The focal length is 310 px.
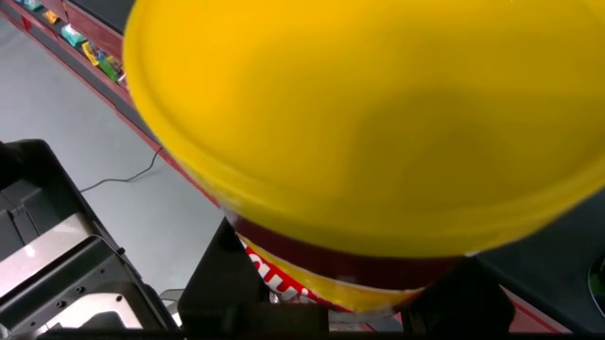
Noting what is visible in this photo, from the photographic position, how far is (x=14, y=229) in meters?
0.432

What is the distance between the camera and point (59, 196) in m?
0.461

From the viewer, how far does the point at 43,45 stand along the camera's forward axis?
1778mm

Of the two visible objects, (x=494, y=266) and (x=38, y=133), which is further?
(x=38, y=133)

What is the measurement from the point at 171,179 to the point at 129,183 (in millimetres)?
196

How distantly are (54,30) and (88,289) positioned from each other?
121.0 centimetres

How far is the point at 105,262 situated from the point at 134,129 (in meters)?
1.247

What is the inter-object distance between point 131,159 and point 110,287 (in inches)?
47.63

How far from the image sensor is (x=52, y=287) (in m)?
0.396

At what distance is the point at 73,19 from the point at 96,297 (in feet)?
1.443

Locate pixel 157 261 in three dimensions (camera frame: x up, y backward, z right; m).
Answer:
(-0.363, -1.228, -0.571)

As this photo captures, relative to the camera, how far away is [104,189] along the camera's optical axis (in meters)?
1.398

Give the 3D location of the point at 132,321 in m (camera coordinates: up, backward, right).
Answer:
(-0.183, -0.371, -0.202)

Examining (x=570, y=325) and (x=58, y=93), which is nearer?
(x=570, y=325)

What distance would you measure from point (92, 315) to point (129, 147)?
126.8 cm

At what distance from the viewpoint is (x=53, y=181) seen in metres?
0.475

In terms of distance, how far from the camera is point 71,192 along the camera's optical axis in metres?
0.465

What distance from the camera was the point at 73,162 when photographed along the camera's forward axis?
146.5cm

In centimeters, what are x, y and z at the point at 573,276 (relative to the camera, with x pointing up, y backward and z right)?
(-7.3, -21.2, 18.8)

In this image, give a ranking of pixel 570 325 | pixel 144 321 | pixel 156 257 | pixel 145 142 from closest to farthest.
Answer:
pixel 570 325 < pixel 144 321 < pixel 156 257 < pixel 145 142

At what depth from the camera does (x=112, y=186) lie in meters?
1.399

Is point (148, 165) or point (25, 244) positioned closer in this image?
point (25, 244)

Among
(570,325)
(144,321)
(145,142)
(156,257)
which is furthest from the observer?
(145,142)
